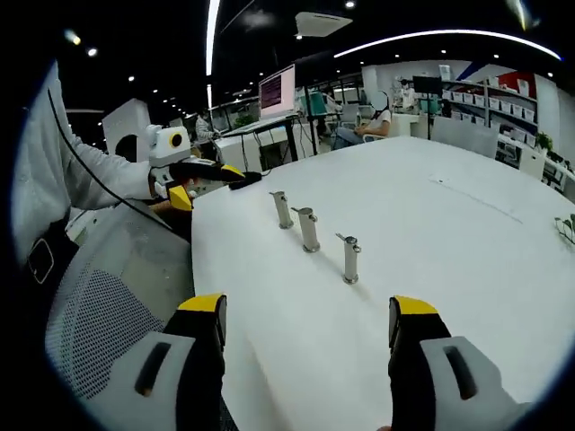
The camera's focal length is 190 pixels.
- Who is nearer to the camera, the spot at [380, 87] or the spot at [259, 331]? Reply in plain English.
- The spot at [259, 331] is in front.
- From the camera, how far is the spot at [413, 92]? Reply in plain English.
- It's 123.3 in away.
- At what distance from the camera does the spot at [436, 188] appear? Reply in plain English.
- Somewhere near 14.7 in.
- What's the as-the-crow-flies distance from the spot at [355, 257] to the spot at [259, 331]? Reply in plain English.
- roughly 5.2 in
- distance camera the spot at [145, 161]
Reply in plain English.
- 10.0 in, roughly.
- please estimate depth for the spot at [199, 280]
Reply in plain English.
- Around 9.9 in.
- How far is the spot at [355, 257] from where the picture was taken? Reply in plain English.
- Roughly 7.7 in from the viewpoint.
